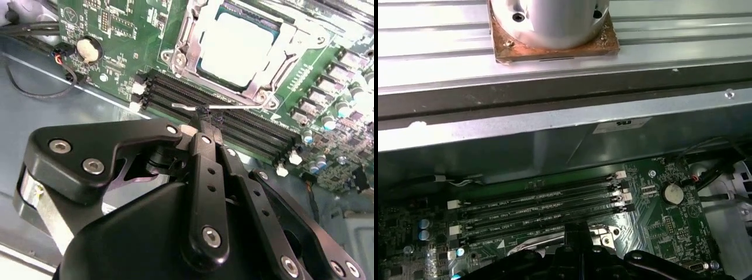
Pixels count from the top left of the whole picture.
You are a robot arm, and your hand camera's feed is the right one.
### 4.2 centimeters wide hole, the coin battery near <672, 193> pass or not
yes

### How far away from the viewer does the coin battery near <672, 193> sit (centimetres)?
The coin battery near <672, 193> has a depth from the camera of 22.7 centimeters.

